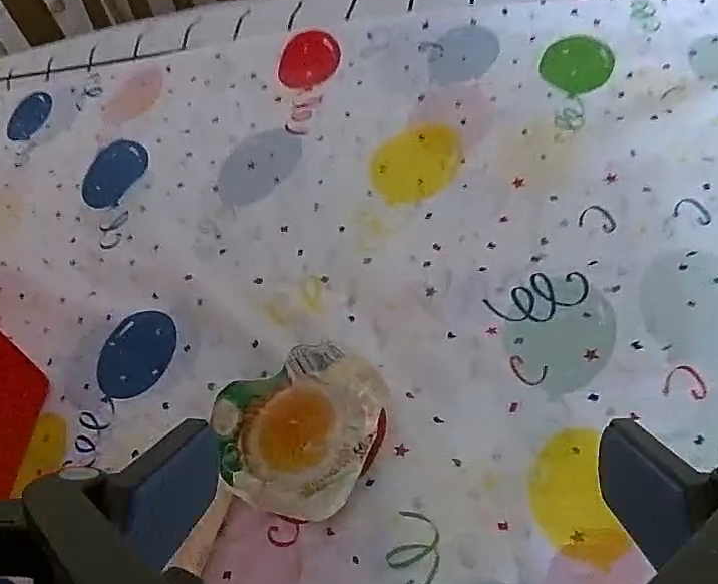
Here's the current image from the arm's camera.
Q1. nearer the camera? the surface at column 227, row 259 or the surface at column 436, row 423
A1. the surface at column 436, row 423

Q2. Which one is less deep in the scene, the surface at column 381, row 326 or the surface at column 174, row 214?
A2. the surface at column 381, row 326

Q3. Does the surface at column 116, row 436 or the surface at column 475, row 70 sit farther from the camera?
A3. the surface at column 475, row 70

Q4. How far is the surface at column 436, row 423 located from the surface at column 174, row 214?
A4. 17.9 centimeters

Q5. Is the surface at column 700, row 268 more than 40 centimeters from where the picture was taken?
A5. no

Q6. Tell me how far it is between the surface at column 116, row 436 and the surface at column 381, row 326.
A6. 11.9 centimeters

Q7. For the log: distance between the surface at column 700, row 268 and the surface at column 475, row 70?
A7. 16.3 centimeters

